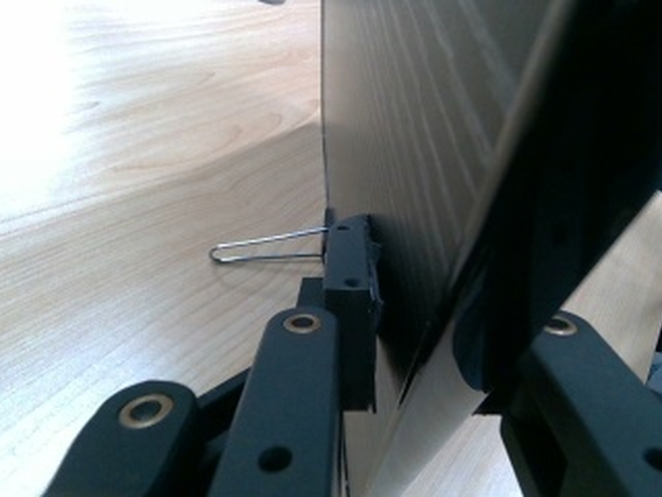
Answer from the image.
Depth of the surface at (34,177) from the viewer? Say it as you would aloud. twenty-six centimetres
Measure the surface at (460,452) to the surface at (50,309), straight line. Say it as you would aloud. twenty-three centimetres
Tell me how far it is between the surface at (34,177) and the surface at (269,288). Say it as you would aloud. fifteen centimetres
